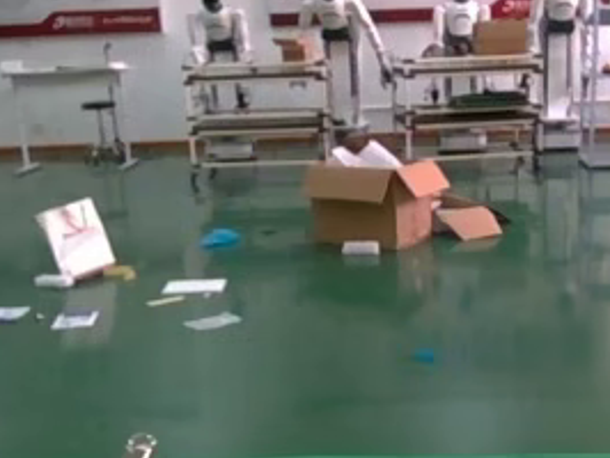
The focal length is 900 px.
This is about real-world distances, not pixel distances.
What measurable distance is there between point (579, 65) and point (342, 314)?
3.806 m

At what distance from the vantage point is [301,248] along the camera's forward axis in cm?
464.8

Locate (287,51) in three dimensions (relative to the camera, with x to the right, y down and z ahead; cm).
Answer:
(-10.4, -122.7, 645.2)

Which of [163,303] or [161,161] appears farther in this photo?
[161,161]

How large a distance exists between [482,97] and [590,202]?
4.515 ft

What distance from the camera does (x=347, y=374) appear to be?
10.280 ft

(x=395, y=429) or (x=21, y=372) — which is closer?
(x=395, y=429)

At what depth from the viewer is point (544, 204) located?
210.47 inches

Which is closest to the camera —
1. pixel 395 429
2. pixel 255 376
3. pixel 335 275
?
pixel 395 429

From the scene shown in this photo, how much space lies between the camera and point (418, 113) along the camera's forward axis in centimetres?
620.2

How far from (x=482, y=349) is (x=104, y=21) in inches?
174.60

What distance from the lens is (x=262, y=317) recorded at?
3746 millimetres

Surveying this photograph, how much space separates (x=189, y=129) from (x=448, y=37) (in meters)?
1.976

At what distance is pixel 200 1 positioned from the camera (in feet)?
22.035

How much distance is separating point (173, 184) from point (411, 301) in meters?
2.636

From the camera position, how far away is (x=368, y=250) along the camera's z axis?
4235 millimetres

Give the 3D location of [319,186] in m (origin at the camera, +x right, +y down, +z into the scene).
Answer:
(0.077, -0.193, 4.271)

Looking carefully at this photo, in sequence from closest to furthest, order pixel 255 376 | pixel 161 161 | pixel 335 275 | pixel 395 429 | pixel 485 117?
1. pixel 395 429
2. pixel 255 376
3. pixel 335 275
4. pixel 485 117
5. pixel 161 161

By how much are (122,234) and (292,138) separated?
1933mm

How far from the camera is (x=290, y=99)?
6725mm

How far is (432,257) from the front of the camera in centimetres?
449.8

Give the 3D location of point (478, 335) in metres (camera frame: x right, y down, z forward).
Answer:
(0.680, 0.418, 3.464)

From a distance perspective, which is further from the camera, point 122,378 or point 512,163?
point 512,163
